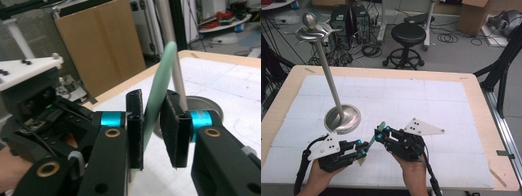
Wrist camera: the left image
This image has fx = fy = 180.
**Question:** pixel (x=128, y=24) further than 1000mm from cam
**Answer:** Yes

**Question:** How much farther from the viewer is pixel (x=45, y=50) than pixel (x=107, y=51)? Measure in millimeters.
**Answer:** 679mm

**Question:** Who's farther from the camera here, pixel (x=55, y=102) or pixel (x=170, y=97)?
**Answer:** Pixel (x=55, y=102)

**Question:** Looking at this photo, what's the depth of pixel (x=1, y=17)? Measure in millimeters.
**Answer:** 865mm

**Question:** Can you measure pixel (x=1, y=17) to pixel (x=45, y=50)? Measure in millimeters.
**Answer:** 1619mm

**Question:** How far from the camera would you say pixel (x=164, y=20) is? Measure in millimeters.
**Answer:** 280mm

